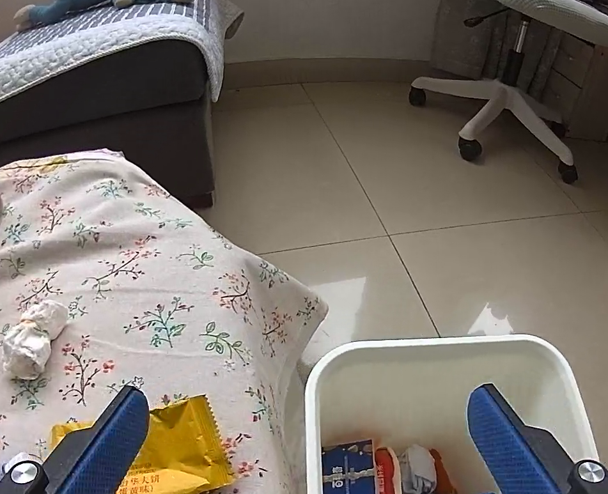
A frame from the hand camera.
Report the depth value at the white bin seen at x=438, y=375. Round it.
It's roughly 0.29 metres from the lens.
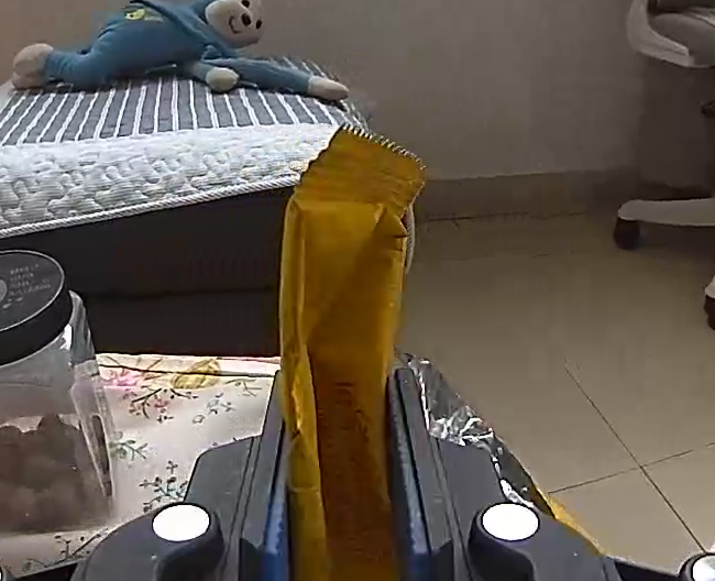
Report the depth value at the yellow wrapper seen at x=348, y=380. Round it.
It's roughly 0.11 metres from the lens.
